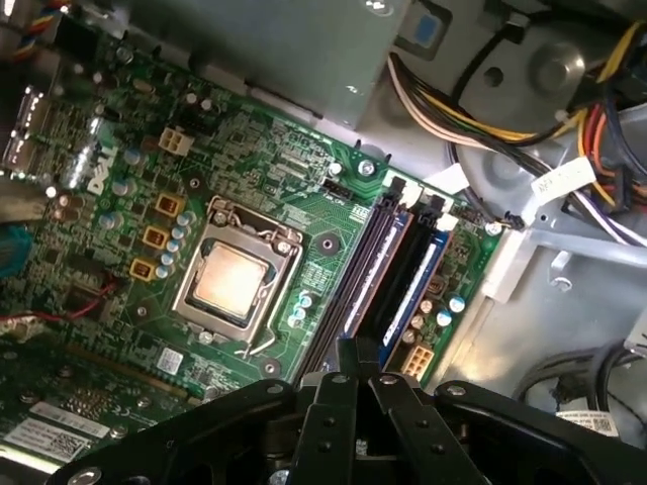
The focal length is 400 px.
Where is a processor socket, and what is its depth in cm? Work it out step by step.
Location: (246, 258)
Edge pixels: (213, 332), (261, 216)
Size in the image = √((261 - 213)² + (332 - 216)²) = 126 px
Actual size ≈ 6.7 cm
Depth = focal length · actual size / size in the image = 400 · 6.7 / 126 = 21.3 cm
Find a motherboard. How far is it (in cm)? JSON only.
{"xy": [214, 239], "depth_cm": 20.4}
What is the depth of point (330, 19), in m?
0.088
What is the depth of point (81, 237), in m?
0.209
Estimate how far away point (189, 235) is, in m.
0.205
